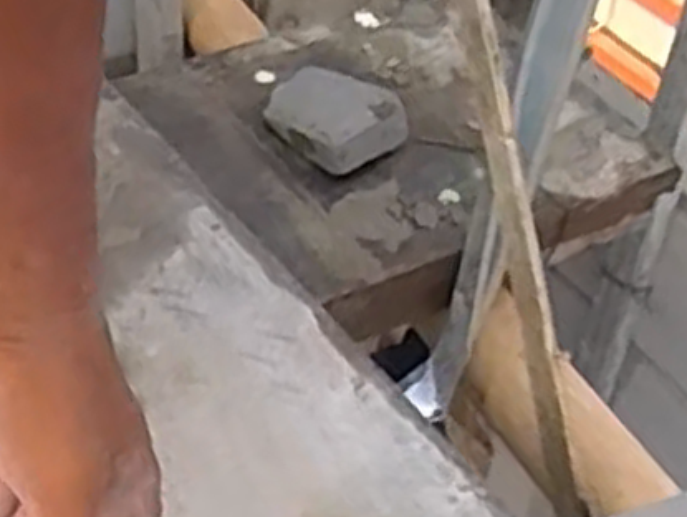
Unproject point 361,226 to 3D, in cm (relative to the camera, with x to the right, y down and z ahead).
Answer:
(1.3, -2.3, 85.4)

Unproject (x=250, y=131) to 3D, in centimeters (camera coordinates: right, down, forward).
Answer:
(-7.3, -10.0, 93.0)

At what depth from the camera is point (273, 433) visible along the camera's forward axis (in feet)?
2.087

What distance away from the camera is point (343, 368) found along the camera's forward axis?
67.1cm

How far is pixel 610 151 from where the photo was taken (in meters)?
0.942

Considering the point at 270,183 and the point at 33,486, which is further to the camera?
the point at 270,183

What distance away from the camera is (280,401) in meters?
0.651

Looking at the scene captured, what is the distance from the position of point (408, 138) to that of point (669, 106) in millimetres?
276

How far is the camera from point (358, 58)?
1.012m

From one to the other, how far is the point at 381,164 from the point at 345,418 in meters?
0.301

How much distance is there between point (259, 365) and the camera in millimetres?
672

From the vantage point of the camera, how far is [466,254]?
0.844m

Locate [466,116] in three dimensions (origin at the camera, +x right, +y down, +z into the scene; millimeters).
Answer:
(99, -115, 968)

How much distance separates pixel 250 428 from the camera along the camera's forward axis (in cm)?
63.7

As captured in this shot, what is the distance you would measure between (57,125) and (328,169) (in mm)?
530

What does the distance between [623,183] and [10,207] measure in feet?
2.073

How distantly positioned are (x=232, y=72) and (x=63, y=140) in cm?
63.3

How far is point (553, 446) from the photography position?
2.521ft

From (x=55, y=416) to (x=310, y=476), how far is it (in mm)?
254
